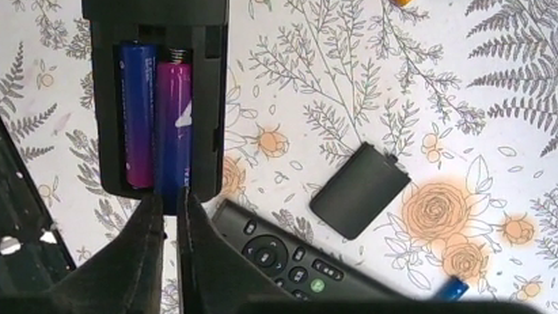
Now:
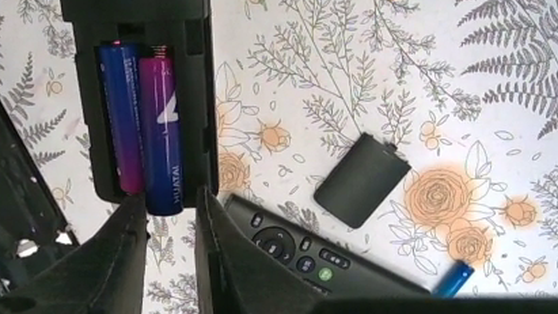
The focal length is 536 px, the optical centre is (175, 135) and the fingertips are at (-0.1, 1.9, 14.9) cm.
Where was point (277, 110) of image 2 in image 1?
[277, 115]
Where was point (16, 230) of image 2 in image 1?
out of view
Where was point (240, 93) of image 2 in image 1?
[240, 95]
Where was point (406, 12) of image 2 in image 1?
[415, 20]
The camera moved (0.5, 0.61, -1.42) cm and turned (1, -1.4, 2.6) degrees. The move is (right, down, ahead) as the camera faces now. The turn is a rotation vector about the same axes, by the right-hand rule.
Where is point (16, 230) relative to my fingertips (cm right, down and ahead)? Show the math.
Same point in image 1: out of view, so can't triangulate
Estimated depth ≈ 37.6 cm
Right of the camera = (x - centre x) · depth / focal length = (16 - 175) · 37.6 / 536 = -11.2 cm
Down from the camera = (y - centre y) · depth / focal length = (230 - 135) · 37.6 / 536 = 6.7 cm
From the fingertips = (right, down, depth) - fingertips = (-11.2, 6.7, 37.6) - (-0.1, 1.9, 14.9) = (-11.1, 4.8, 22.7) cm
Would closing now pinch that exact spot? no
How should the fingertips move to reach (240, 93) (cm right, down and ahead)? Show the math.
Same point in image 1: (240, 95)
Lens distortion: small, but the shift is too small to rely on once the turn is undone
Estimated depth ≈ 34.5 cm
Right of the camera = (x - centre x) · depth / focal length = (240 - 175) · 34.5 / 536 = 4.2 cm
Down from the camera = (y - centre y) · depth / focal length = (93 - 135) · 34.5 / 536 = -2.7 cm
From the fingertips = (right, down, depth) - fingertips = (4.2, -2.7, 34.5) - (-0.1, 1.9, 14.9) = (4.3, -4.6, 19.6) cm
Would closing now pinch that exact spot? no
